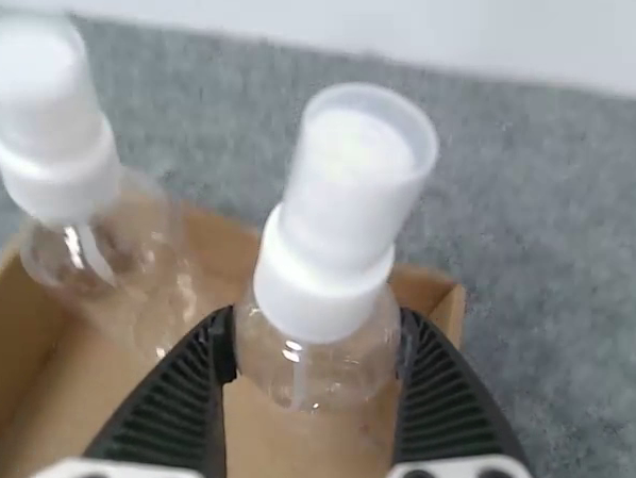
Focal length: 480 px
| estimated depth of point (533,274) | 31.9cm. |
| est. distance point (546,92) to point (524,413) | 27.6cm. |
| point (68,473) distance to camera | 7.4cm. |
